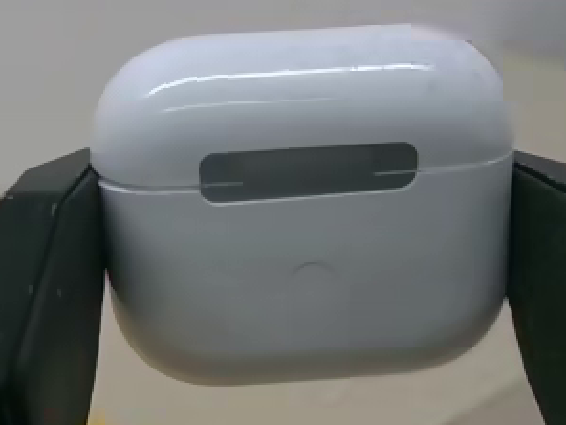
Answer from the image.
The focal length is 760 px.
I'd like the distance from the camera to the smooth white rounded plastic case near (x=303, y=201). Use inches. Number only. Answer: 3.4
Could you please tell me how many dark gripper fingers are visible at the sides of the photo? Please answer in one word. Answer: Two
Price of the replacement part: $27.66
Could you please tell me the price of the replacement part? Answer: $27.66
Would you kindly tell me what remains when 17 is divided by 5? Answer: A remainder of 2
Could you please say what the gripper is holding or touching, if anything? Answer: The gripper is holding a smooth white case with rounded corners.
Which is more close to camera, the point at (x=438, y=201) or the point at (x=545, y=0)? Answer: point at (x=438, y=201)
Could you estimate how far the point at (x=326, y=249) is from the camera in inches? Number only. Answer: 3.5
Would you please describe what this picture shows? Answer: A glossy white rounded case with a grey hinge strip is held between two dark gripper fingers against a blurry, pale background.
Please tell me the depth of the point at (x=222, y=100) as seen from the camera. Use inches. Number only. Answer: 3.2
